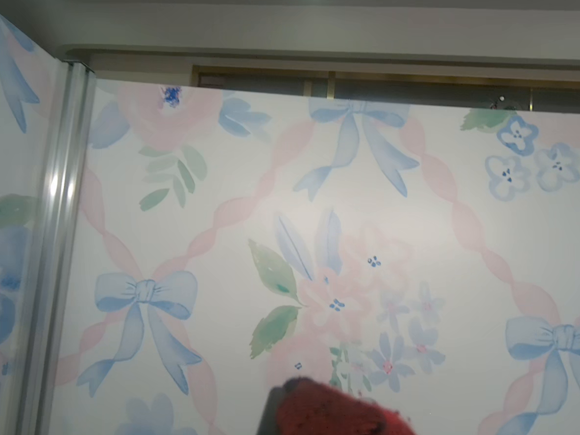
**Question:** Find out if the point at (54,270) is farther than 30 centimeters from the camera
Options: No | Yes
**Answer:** Yes

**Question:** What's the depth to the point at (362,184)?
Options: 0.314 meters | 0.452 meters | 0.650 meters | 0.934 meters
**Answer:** 0.452 meters

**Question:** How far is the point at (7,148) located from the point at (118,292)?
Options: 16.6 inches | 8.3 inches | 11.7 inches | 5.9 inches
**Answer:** 8.3 inches

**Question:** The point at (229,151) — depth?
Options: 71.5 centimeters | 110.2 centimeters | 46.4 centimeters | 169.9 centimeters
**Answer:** 46.4 centimeters

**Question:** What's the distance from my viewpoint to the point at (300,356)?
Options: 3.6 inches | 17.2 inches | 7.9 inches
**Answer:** 17.2 inches

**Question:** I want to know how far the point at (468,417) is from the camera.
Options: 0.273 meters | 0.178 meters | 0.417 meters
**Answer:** 0.417 meters

